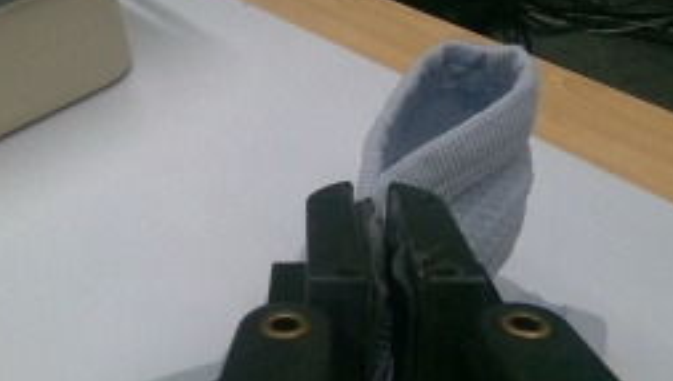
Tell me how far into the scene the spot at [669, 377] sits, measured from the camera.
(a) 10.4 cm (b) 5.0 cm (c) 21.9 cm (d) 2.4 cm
(c)
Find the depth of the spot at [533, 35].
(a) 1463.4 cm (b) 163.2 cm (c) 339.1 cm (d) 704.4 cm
(b)
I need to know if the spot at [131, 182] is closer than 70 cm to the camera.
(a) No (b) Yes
(b)
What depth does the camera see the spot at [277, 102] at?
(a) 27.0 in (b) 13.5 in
(b)
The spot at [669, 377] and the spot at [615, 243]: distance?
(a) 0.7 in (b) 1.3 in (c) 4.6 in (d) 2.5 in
(d)
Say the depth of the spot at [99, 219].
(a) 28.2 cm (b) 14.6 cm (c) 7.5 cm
(a)
